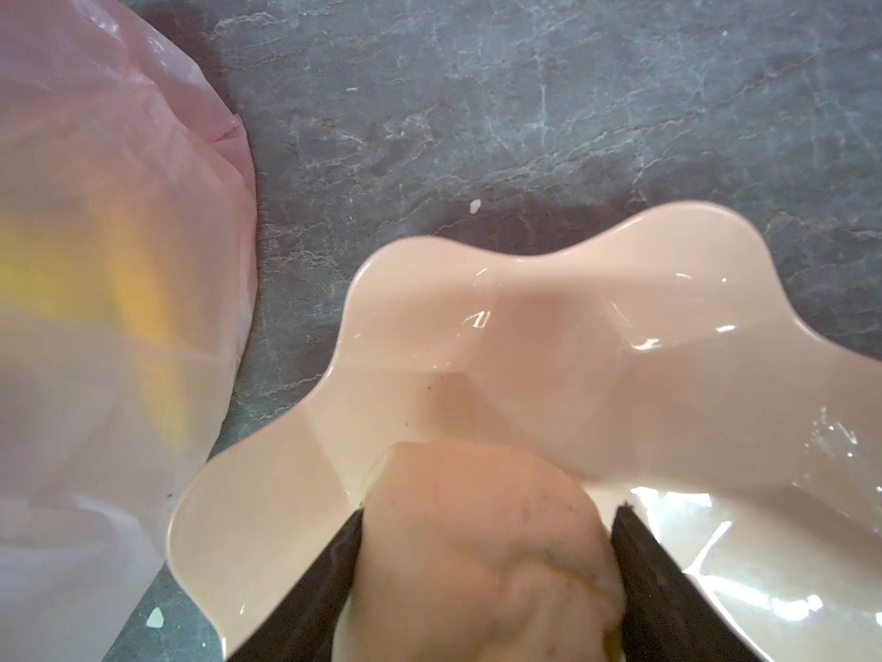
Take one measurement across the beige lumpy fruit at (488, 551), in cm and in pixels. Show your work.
True span ≈ 5.1 cm
Endpoints: (360, 551), (612, 551)
Apparent span = 612 - 360 = 252 px
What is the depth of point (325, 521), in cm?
13.7
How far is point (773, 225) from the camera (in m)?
0.171
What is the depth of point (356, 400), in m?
0.132
